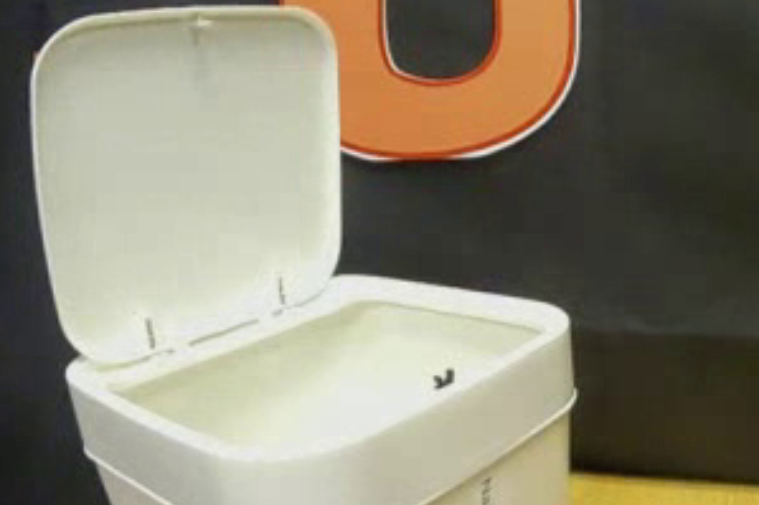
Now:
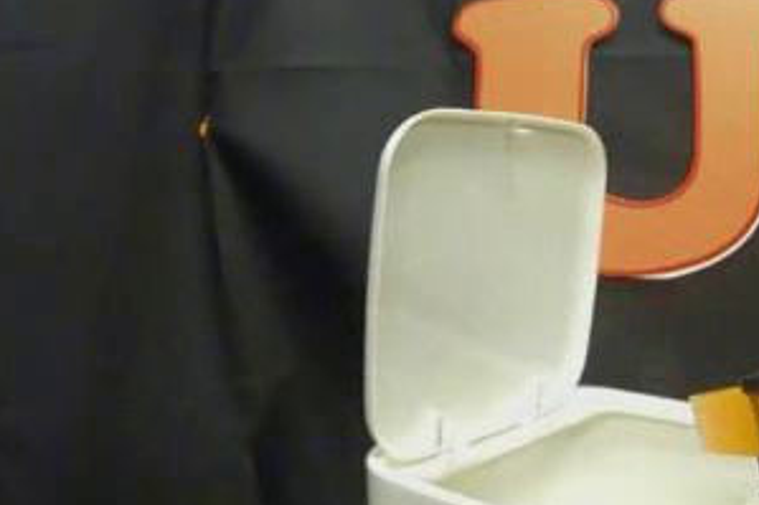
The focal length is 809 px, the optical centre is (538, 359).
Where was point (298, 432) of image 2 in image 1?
hidden
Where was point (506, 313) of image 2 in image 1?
[217, 209]
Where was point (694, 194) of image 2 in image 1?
[498, 67]
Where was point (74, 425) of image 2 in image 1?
out of view
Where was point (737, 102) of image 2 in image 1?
out of view
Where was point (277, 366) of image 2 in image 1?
hidden
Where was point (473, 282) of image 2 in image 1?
[175, 180]
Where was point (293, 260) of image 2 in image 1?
hidden
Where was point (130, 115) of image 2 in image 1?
out of view
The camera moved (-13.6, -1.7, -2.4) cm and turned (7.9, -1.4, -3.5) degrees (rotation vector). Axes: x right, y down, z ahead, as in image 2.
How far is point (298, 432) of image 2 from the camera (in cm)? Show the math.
Match in image 1: hidden, so can't triangulate
Depth ≈ 78.8 cm
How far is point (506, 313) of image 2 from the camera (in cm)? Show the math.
Match in image 1: (217, 209)
Lens distortion: too large to triangulate
Depth ≈ 44.0 cm
